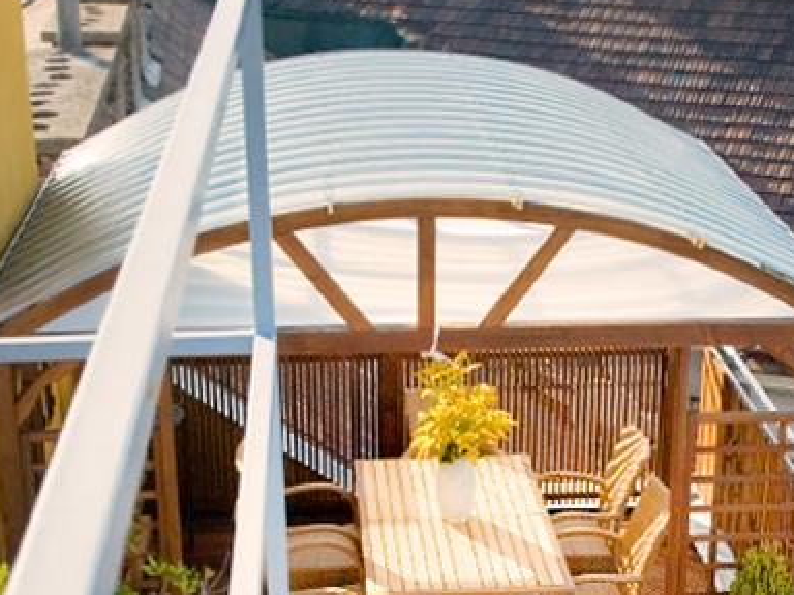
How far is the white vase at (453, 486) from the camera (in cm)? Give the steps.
Opposite edges: (457, 458), (456, 524)
Physical span ≈ 27.5 cm
Span in the image = √((457 − 456)² + (524 − 458)²) = 66 px
Focal length ≈ 1550 px
Depth = focal length × physical span / span in the image = 1550 × 27.5 / 66 = 645.8 cm
